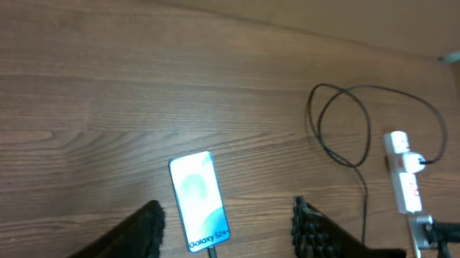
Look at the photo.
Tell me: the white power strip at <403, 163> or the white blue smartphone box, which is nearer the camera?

The white blue smartphone box.

